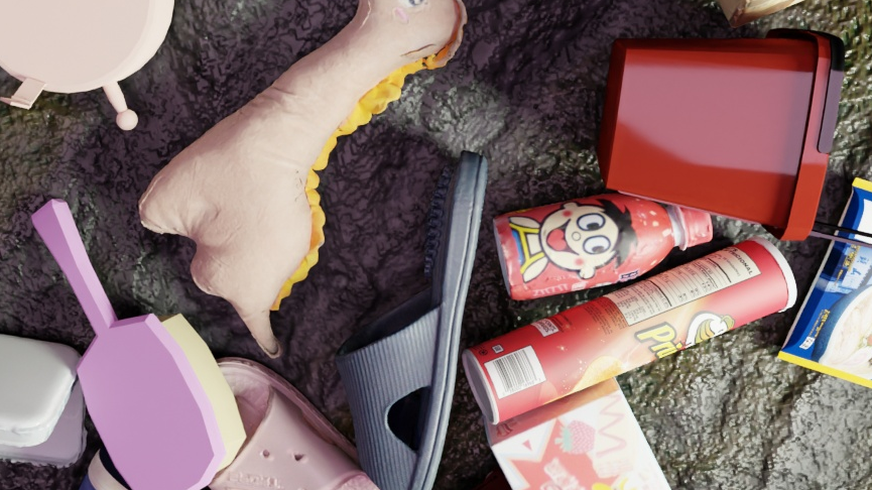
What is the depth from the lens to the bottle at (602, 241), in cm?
62.1
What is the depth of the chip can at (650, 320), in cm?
60.9
